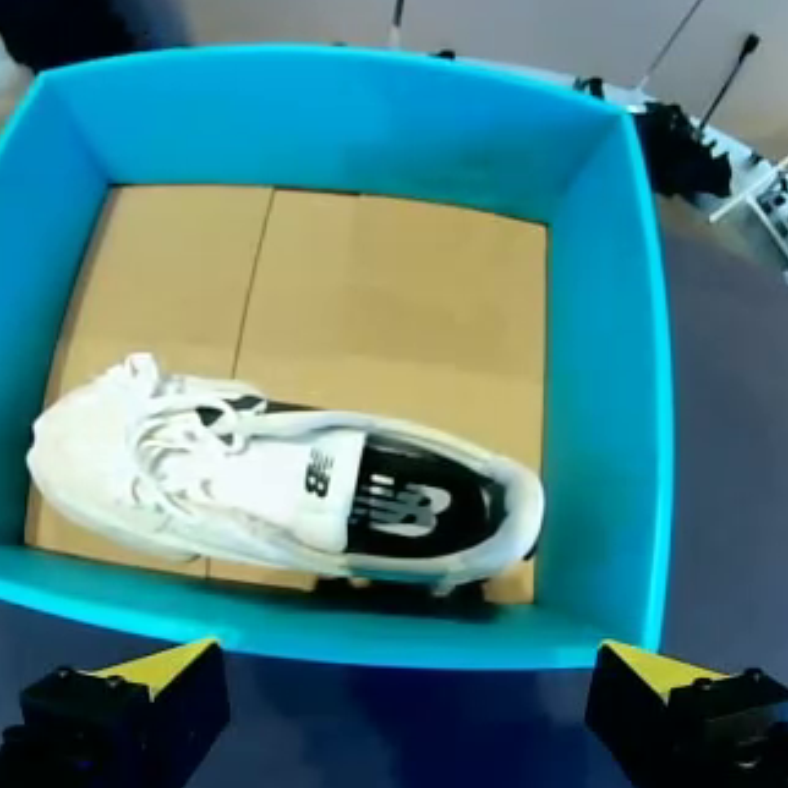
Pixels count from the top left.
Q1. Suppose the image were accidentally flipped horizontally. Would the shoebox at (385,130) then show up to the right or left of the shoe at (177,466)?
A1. Left.

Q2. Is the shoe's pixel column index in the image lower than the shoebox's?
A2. Yes.

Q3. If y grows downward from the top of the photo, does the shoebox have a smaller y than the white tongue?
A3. Yes.

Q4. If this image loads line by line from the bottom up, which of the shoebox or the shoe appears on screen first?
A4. The shoe.

